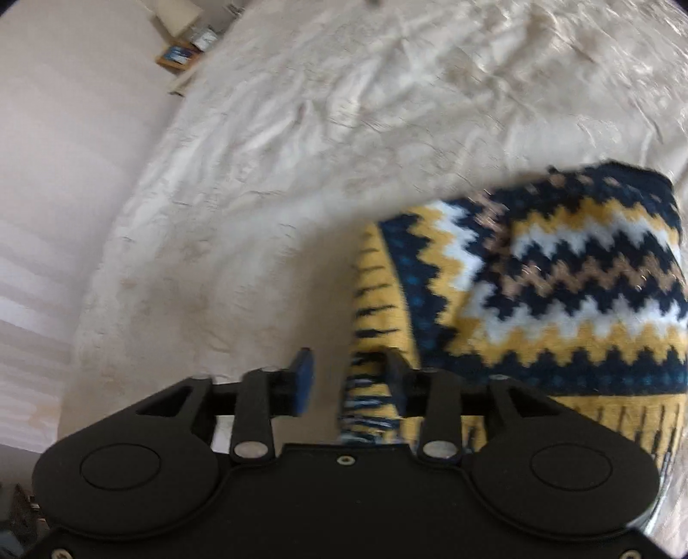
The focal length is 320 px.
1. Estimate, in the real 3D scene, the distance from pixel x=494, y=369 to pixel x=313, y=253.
165 mm
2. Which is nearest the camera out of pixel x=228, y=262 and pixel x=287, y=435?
Pixel x=287, y=435
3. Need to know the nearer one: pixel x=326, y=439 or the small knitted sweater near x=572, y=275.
The small knitted sweater near x=572, y=275
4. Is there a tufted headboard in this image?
No
